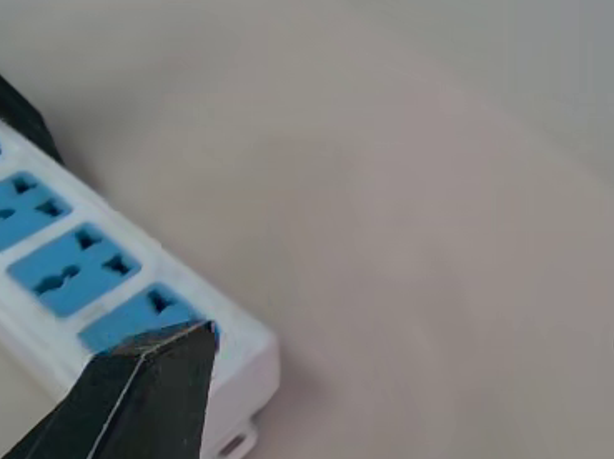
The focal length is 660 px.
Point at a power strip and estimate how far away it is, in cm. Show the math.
Location: (54, 271)
Edge pixels: (17, 357), (125, 220)
Size in pixels = sqrt((125 - 17)^2 + (357 - 220)^2) = 174 px
True size: about 6.0 cm
Depth = focal length * true size / size in pixels = 660 * 6.0 / 174 = 22.8 cm
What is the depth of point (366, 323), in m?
0.262
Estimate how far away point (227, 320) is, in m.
0.215
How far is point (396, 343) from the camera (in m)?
0.257
